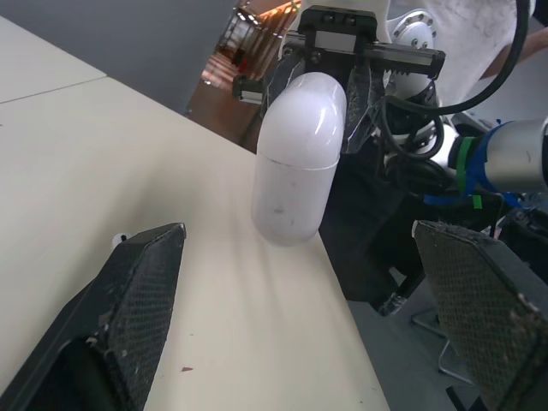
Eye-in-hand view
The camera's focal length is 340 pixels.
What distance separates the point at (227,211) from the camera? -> approx. 351 mm
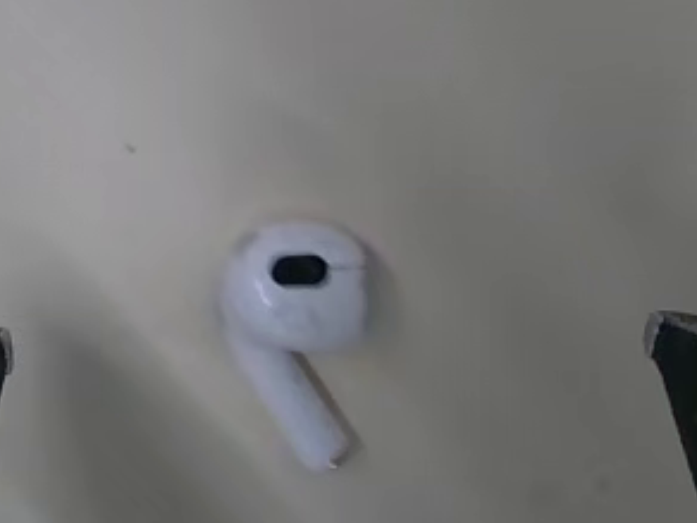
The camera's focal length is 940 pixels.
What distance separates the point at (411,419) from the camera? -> approx. 124 mm
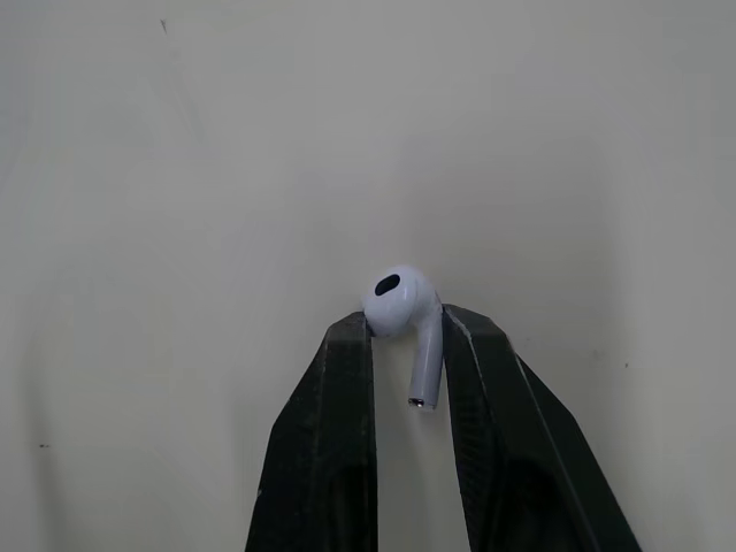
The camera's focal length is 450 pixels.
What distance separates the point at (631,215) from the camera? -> approx. 108 mm
